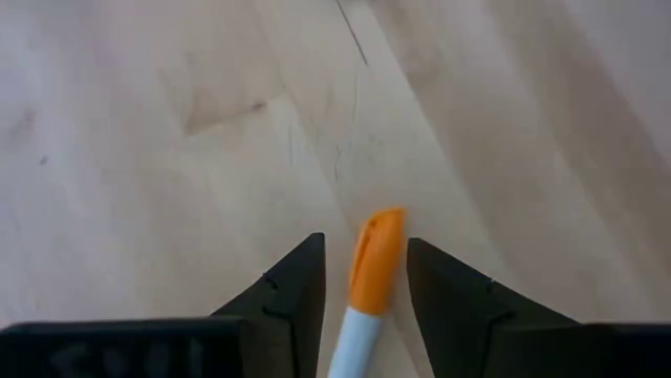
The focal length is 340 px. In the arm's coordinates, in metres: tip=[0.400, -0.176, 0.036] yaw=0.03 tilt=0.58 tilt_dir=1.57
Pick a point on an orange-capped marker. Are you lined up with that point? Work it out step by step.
Orange-capped marker: at (369, 275)
Where the gripper would land: (366, 253)
Offset right in the image ≈ 0.001 m
Offset up in the image ≈ -0.008 m
Image right, in the arm's axes = (cos(yaw), sin(yaw)) = (cos(0.03), sin(0.03)) = (1.000, 0.030)
Image up, in the arm's axes = (-sin(yaw), cos(yaw)) = (-0.030, 1.000)
Move = offset right × image right + offset up × image up = 0.001 × (1.000, 0.030) + (-0.008) × (-0.030, 1.000) = (0.001, -0.008) m
New position = tip + move = (0.400, -0.176) + (0.001, -0.008) = (0.401, -0.184) m
Distance to move = √(0.001² + (-0.008)²) = 0.008 m
Lined up (within 0.02 m)? 0.008 < 0.02, so yes
